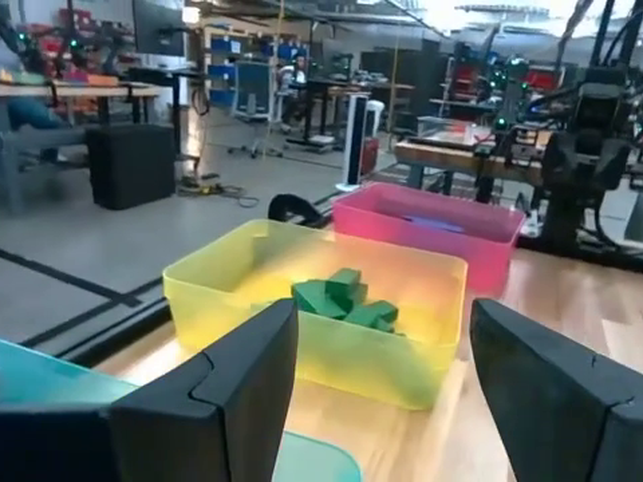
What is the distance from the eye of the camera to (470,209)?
2.290 ft

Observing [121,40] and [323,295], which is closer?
[323,295]

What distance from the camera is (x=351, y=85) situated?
469.0 centimetres

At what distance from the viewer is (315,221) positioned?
2.307 ft

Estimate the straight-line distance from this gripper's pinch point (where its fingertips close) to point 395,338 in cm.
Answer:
21.4

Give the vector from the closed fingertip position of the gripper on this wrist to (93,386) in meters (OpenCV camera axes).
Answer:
(-0.149, 0.064, 0.148)

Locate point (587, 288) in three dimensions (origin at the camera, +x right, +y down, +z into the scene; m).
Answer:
(0.365, 0.065, 0.568)

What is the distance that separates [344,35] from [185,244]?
301.8cm

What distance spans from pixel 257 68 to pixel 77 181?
2.178m

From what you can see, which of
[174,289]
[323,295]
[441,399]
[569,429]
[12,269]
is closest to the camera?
[569,429]

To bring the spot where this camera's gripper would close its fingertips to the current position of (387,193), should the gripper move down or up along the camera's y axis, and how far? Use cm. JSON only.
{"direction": "up", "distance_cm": 10.4}

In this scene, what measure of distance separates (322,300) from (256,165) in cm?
456.7

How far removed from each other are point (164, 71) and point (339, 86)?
1.777 metres

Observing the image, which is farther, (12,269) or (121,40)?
(121,40)

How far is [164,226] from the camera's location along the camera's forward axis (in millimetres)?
3120

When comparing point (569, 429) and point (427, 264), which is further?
point (427, 264)

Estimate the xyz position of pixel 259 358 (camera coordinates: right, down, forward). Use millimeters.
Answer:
(-10, 20, 74)

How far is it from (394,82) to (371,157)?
49.25 inches

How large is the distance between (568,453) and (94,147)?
12.040ft

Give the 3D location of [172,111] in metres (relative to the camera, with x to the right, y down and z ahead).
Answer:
(-1.459, -1.271, 4.371)

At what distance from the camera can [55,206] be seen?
334.8 centimetres

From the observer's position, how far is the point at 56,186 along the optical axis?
379.5 centimetres

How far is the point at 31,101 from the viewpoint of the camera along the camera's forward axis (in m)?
3.143

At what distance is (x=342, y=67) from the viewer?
469.7cm

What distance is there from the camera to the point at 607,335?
17.92 inches

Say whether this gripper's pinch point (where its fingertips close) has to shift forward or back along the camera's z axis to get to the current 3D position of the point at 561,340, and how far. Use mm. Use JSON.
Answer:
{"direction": "back", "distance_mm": 30}

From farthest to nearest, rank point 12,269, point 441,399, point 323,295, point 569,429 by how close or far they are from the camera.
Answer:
1. point 12,269
2. point 323,295
3. point 441,399
4. point 569,429
